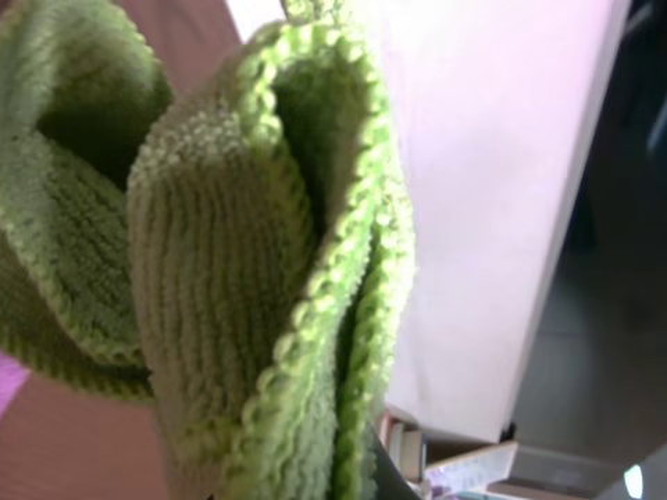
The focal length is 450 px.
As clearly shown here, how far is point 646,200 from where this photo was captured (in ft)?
2.228

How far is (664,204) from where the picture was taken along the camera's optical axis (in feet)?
2.243

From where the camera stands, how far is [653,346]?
1.026 metres

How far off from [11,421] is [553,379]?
1252 millimetres

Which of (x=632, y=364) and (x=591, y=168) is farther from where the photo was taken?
(x=632, y=364)

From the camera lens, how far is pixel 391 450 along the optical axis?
155.4 centimetres

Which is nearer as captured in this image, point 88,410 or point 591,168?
point 88,410

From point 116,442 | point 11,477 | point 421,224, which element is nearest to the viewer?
point 11,477

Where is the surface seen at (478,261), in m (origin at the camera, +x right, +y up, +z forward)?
(0.248, -0.020, 0.794)

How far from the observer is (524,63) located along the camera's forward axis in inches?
19.54

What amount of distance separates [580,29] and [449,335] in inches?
27.59

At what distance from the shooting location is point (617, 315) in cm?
93.9

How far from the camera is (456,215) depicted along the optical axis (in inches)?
27.62

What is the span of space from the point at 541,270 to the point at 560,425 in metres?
0.931

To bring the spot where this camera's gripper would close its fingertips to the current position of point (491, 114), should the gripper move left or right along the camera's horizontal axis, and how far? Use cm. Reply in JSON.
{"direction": "right", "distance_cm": 19.4}

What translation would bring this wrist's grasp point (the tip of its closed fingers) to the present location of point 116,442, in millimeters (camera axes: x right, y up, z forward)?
(-149, -105, 218)

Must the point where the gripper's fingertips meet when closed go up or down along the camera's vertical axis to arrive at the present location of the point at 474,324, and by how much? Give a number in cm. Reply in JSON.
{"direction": "down", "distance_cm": 12.3}

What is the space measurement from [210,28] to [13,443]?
0.366 metres

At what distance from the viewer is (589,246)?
76.6 centimetres

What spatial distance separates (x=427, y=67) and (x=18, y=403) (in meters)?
0.484

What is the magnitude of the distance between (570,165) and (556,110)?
9.8 cm

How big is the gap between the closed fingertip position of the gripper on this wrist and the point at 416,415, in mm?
1550

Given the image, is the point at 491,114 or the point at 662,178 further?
the point at 662,178

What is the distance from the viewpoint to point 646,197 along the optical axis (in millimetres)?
674

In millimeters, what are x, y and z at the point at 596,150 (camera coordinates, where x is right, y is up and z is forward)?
(338, 128, 602)

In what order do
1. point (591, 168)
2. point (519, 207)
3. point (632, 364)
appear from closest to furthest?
point (591, 168) → point (519, 207) → point (632, 364)

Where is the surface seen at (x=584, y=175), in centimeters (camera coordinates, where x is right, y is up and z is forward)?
(34.2, 10.2, 63.9)
